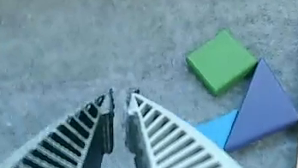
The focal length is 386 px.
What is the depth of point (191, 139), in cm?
9.9
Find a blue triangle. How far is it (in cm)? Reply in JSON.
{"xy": [263, 104], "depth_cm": 23.1}
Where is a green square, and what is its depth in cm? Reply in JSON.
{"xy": [221, 60], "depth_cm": 25.3}
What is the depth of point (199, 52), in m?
0.260
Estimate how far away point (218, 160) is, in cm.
9.1
